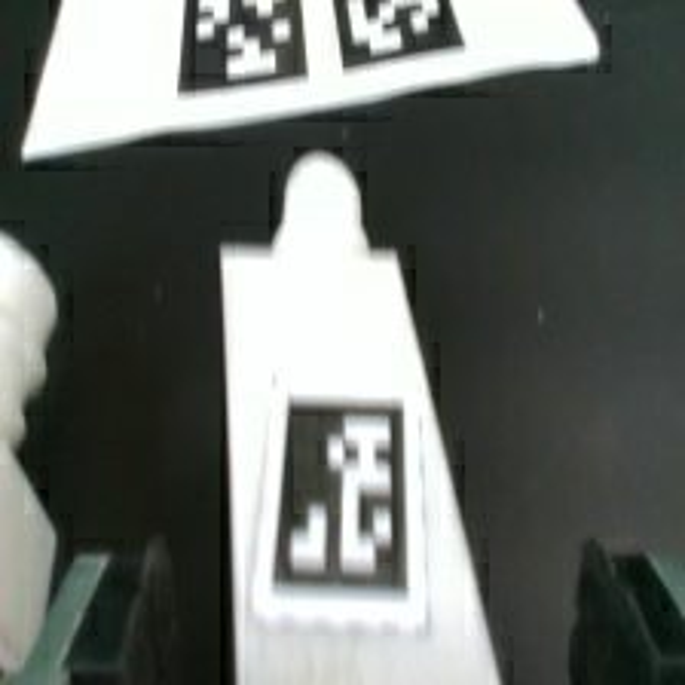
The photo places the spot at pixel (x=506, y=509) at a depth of 11.6 cm.
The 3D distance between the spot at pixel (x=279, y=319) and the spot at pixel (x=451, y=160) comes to 9.3 cm.
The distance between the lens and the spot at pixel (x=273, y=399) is 8.3 cm.
